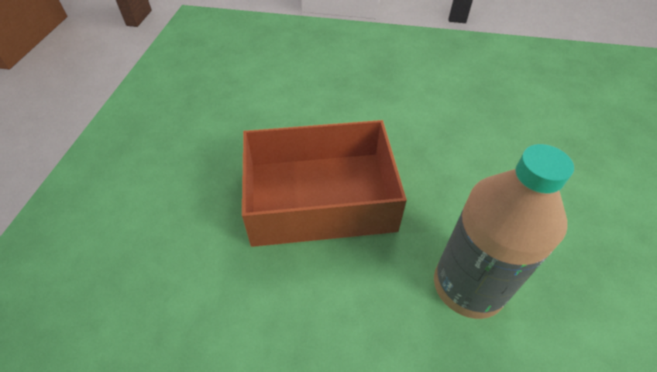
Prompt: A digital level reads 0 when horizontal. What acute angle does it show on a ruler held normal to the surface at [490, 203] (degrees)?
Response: 31

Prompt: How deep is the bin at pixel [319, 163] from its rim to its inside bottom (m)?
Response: 0.052

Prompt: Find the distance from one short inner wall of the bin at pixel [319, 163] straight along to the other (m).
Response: 0.146

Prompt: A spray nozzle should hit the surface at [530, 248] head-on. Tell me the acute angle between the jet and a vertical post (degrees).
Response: 60

